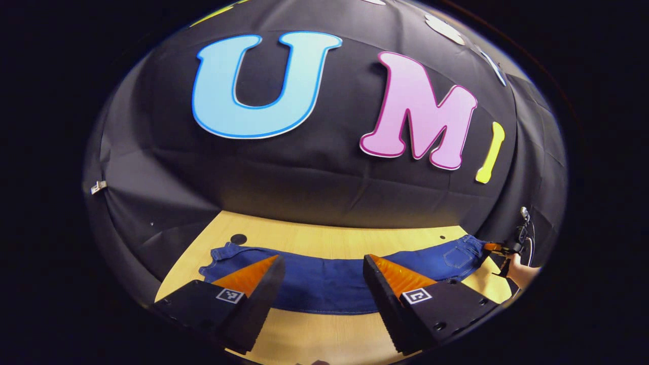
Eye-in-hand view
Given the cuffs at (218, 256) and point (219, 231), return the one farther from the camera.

Point (219, 231) is the more distant one.

